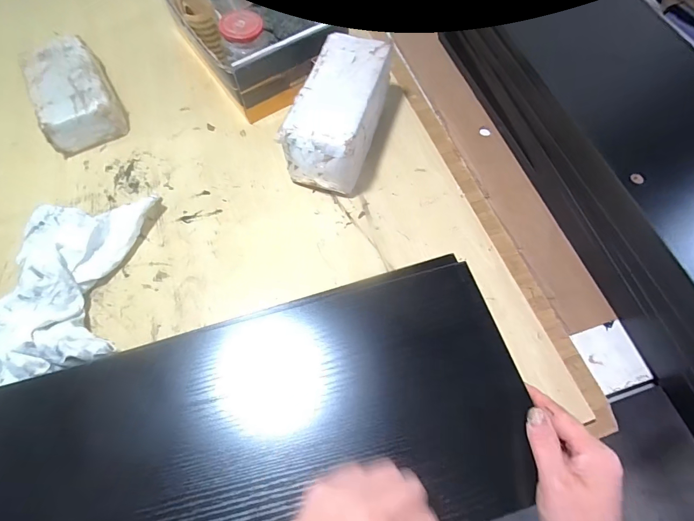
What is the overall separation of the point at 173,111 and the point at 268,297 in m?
0.393

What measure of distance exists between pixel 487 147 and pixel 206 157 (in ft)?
1.497

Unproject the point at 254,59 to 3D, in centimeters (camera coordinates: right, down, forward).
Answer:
(-13.5, -29.4, 54.1)

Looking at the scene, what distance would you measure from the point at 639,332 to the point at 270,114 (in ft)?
1.999

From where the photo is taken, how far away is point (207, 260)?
509mm

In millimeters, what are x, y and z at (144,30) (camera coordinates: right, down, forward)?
(-410, -467, 752)

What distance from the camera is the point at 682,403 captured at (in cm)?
39.9

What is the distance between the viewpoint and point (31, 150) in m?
0.600

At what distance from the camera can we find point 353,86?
0.506 m

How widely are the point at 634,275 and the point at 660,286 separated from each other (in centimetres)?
3.3

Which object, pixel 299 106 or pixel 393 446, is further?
pixel 299 106

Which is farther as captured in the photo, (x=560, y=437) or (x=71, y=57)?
(x=71, y=57)

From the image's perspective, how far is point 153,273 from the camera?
0.503 meters

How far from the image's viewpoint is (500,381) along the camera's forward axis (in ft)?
1.129

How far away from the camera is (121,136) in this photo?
61.4cm

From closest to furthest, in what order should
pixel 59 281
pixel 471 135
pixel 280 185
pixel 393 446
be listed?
pixel 393 446 → pixel 59 281 → pixel 280 185 → pixel 471 135

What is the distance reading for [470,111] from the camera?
0.652 m

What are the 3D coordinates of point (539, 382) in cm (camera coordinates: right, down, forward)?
(22.0, 14.0, 42.3)

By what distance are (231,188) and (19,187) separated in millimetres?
329

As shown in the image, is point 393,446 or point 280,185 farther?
point 280,185

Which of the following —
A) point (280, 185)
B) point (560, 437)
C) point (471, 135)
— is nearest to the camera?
point (560, 437)

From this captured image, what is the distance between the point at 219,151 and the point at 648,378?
66.3 centimetres

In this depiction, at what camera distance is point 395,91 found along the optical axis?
645mm
